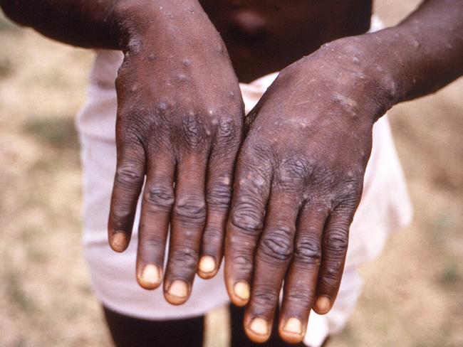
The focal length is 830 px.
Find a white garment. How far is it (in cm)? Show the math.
Location: (211, 294)
Endpoints: (85, 198), (402, 226)
Size in the image = √((402 - 85)² + (226 - 198)²) = 318 px
Actual size ≈ 25.0 cm
Depth = focal length · actual size / size in the image = 830 · 25.0 / 318 = 65.3 cm
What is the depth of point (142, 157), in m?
0.472
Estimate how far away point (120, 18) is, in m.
0.505
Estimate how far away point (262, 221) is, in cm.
46.0
